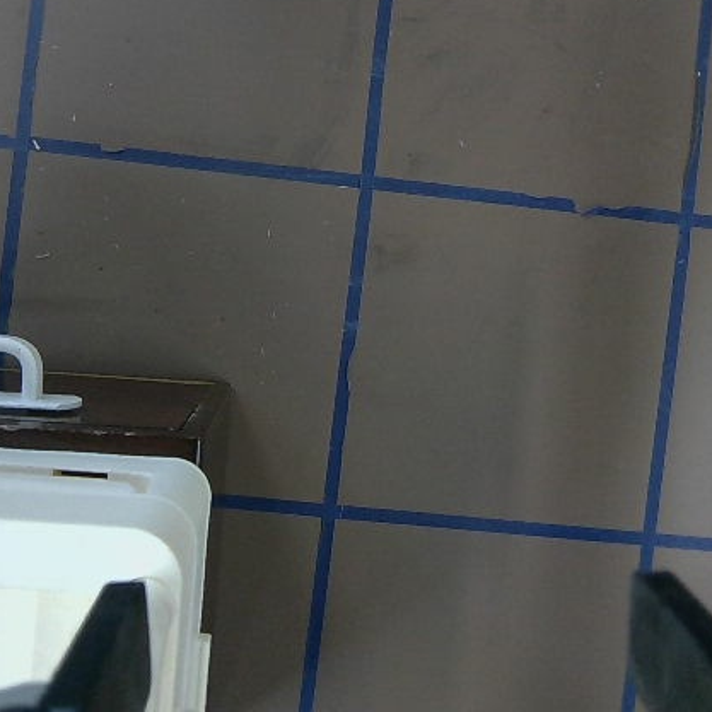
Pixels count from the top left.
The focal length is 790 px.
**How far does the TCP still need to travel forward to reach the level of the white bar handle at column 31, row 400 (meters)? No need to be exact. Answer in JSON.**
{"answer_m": 0.25}

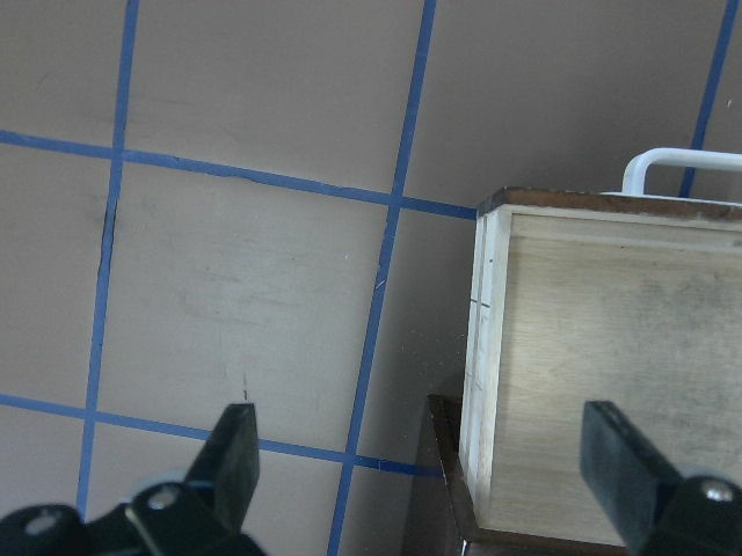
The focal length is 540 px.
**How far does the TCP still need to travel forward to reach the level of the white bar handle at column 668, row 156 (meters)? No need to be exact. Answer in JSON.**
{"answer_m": 0.23}

